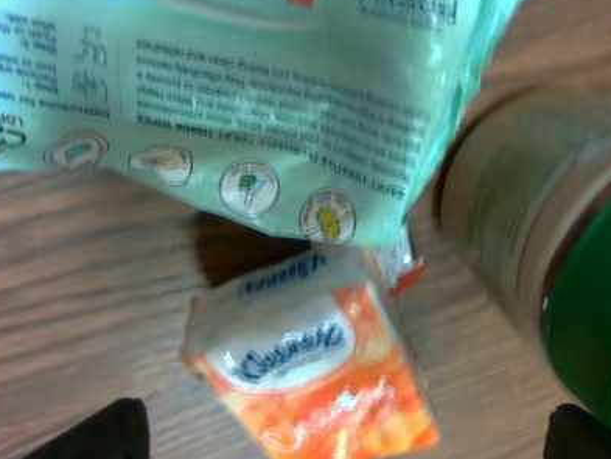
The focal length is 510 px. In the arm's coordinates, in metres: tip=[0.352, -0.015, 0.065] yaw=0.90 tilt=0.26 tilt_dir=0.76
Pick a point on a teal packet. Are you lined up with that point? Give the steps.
Teal packet: at (260, 86)
Spot straight below the gripper: (317, 327)
Error right in the picture ≈ -0.009 m
Error up in the picture ≈ 0.057 m
Picture right, in the arm's axes = (cos(yaw), sin(yaw)) = (cos(0.90), sin(0.90)) = (0.622, 0.783)
Picture up, in the arm's axes = (-sin(yaw), cos(yaw)) = (-0.783, 0.622)
Move = error right × picture right + error up × picture up = -0.009 × (0.622, 0.783) + 0.057 × (-0.783, 0.622) = (-0.050, 0.028) m
Target = tip + move = (0.352, -0.015) + (-0.050, 0.028) = (0.302, 0.013) m
Distance to move = √((-0.050)² + 0.028²) = 0.057 m
Lined up (within 0.02 m)? 0.057 ≥ 0.02, so no
